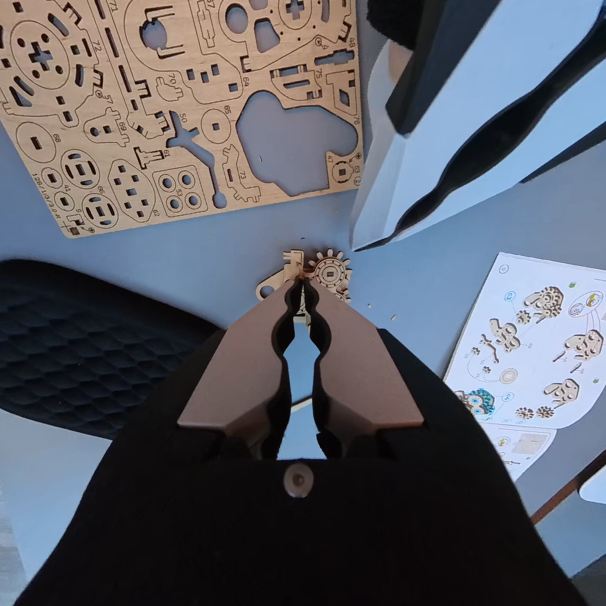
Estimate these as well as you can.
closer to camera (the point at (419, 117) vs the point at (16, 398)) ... the point at (419, 117)
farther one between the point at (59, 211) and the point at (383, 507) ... the point at (59, 211)
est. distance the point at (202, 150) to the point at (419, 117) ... 11.9 centimetres
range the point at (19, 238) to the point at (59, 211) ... 3.4 centimetres
